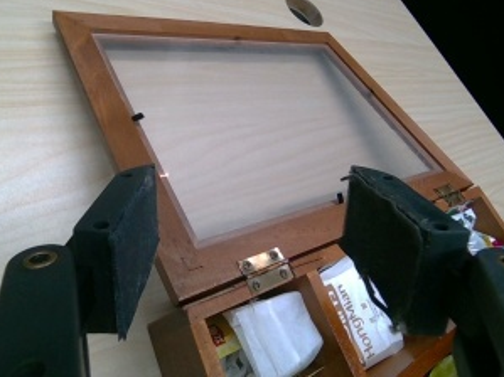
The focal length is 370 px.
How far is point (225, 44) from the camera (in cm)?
30.0
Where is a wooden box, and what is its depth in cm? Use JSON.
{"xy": [243, 105], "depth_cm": 28.1}
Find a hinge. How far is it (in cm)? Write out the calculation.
Pixel: (265, 270)
Edge pixels: (259, 254), (273, 287)
Size in the image = sqrt((273 - 259)**2 + (287 - 254)**2) = 36 px
Real size ~ 1.5 cm
Depth = focal length * real size / size in the image = 370 * 1.5 / 36 = 15.4 cm
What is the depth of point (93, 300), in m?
0.073
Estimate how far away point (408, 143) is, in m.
0.299
